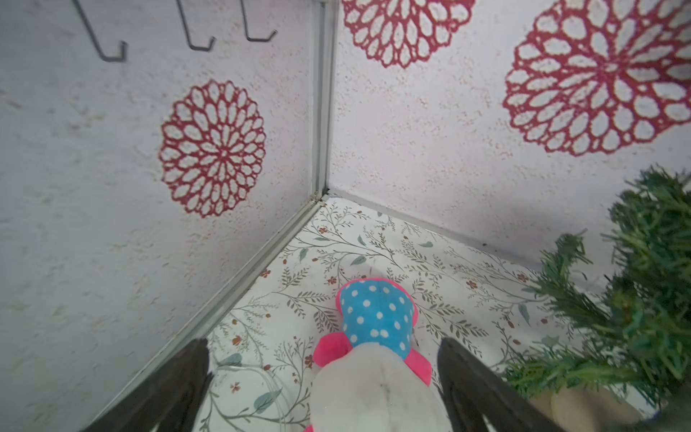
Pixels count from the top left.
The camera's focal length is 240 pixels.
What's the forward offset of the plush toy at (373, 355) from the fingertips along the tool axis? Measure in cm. 8.7 cm
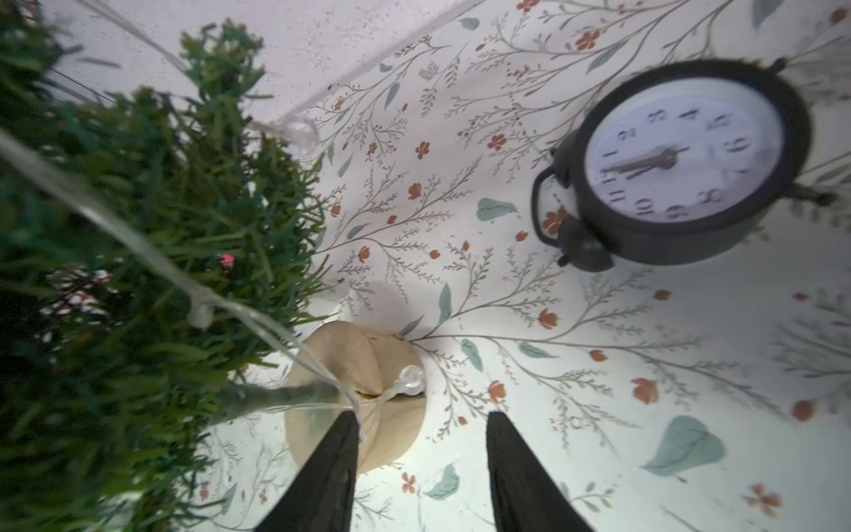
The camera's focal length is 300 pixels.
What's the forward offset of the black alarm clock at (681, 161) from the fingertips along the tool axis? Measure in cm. 8.8 cm
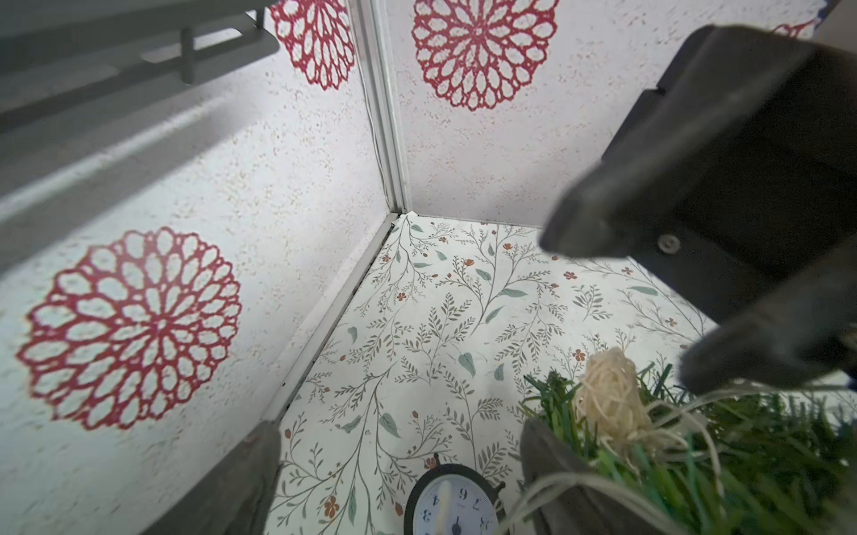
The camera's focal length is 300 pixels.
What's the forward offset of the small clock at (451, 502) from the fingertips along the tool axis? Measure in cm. 7.9 cm
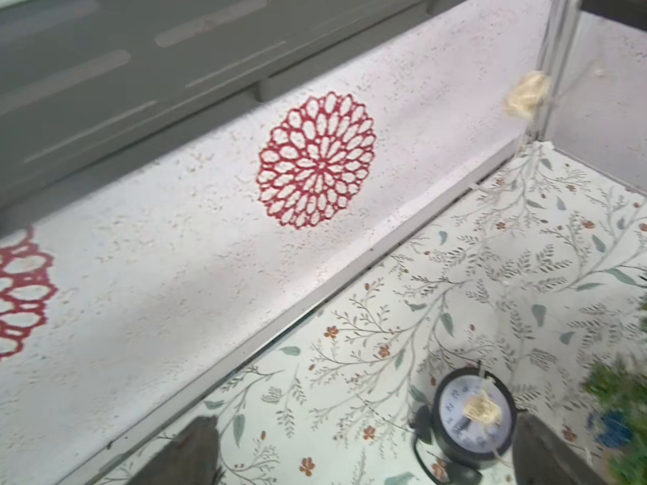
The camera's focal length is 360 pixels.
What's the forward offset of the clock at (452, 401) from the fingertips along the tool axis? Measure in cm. 20.0 cm
